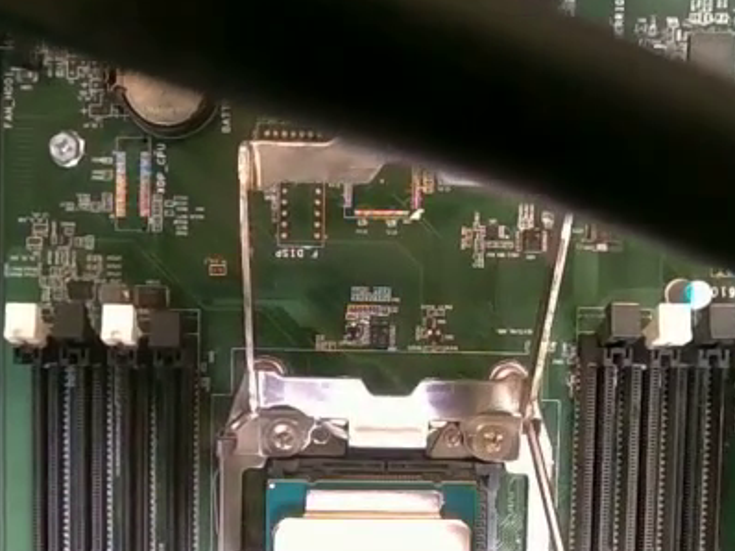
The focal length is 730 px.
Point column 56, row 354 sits 0.151 m from the camera.
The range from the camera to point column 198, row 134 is 0.168 m.
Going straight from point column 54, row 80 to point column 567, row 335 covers 0.131 m.
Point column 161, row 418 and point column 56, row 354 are 0.027 m apart.
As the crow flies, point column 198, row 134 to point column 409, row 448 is 0.086 m.
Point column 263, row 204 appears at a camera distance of 0.168 m.
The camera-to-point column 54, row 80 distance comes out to 0.167 m.
